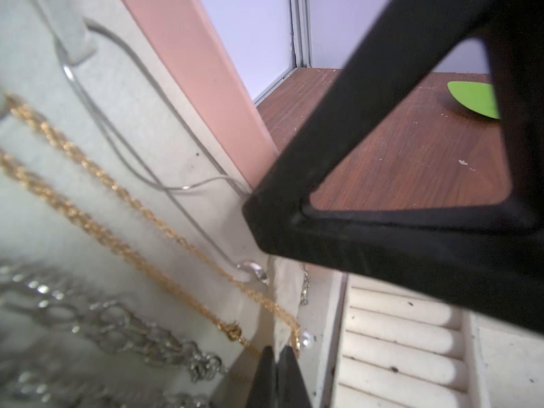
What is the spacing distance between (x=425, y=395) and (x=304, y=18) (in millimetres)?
615

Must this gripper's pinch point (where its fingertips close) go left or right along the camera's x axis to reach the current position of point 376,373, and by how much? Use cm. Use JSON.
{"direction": "right", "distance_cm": 7.6}

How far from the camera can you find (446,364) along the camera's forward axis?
0.15 meters

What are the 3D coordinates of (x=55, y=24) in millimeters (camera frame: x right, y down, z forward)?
(-47, -36, 52)

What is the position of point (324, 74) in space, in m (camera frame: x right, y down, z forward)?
(0.110, -0.249, 0.490)

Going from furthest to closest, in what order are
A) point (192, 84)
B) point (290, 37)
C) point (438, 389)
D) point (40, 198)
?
point (290, 37) → point (438, 389) → point (192, 84) → point (40, 198)

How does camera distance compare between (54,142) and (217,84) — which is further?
(217,84)

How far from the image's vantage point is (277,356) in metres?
0.09

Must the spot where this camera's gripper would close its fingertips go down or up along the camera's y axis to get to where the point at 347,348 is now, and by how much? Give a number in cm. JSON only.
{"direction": "down", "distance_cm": 5.0}

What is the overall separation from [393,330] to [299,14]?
57.8 cm

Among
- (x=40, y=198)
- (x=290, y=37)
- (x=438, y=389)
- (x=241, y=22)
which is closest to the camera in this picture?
(x=40, y=198)

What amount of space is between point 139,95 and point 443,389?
0.23 meters

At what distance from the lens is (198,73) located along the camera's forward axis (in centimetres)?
7.8

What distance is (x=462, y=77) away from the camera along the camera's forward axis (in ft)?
1.27

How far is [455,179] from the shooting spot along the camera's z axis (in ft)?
0.84

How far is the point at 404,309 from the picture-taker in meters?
0.18

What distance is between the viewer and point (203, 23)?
7.4 cm

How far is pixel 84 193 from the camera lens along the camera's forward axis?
2.31 inches

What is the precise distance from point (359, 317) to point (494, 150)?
255mm

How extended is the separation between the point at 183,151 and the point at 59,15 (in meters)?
0.04

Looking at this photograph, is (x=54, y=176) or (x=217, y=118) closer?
(x=54, y=176)

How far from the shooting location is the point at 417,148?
0.30 m

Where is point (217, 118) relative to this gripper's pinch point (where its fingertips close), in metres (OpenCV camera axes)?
(-0.021, -0.086, -0.006)

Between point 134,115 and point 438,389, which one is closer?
point 134,115

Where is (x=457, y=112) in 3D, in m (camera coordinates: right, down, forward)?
(0.261, -0.120, 0.328)

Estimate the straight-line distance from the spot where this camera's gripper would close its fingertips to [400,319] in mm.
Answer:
139
